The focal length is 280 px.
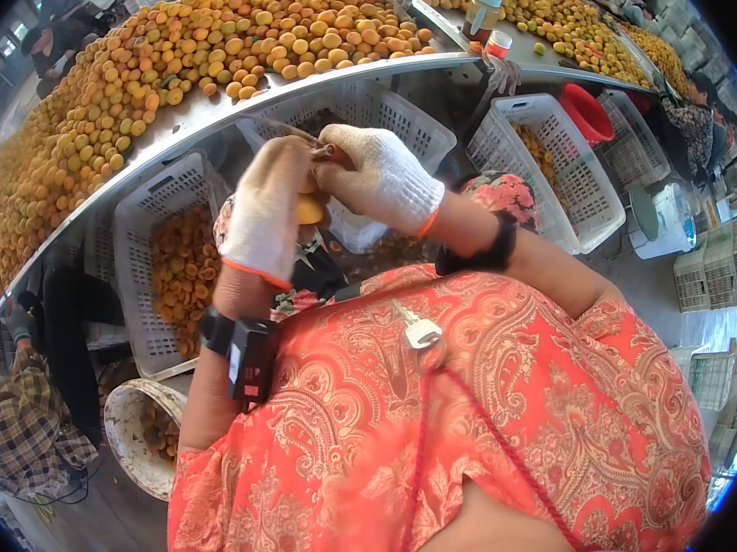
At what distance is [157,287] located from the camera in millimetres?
664

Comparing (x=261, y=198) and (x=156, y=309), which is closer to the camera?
(x=261, y=198)

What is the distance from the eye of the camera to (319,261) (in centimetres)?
40.9

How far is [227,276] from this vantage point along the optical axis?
209mm

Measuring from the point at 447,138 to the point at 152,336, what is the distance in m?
0.952

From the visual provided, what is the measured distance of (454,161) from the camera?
0.869 meters

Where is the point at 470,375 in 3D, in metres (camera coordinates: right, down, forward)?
(0.065, 0.063, 0.163)

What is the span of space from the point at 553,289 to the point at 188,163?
85.4 cm

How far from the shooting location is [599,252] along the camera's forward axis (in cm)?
91.2

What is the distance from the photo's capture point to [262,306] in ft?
0.761

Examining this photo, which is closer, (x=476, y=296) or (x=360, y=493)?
(x=360, y=493)

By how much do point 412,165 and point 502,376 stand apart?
174mm

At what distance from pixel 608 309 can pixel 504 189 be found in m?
0.292

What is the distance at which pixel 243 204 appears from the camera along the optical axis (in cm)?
20.1

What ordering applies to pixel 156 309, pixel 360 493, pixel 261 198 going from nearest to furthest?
pixel 360 493 < pixel 261 198 < pixel 156 309

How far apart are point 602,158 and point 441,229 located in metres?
1.590

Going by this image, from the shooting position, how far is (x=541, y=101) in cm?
69.6

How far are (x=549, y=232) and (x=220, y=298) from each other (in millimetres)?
863

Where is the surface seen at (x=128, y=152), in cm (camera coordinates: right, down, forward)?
(-60.1, -31.2, 46.6)

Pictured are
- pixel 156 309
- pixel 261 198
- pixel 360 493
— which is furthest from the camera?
pixel 156 309

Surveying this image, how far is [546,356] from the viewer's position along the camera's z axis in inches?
6.08

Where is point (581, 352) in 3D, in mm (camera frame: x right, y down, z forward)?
(161, 58, 162)
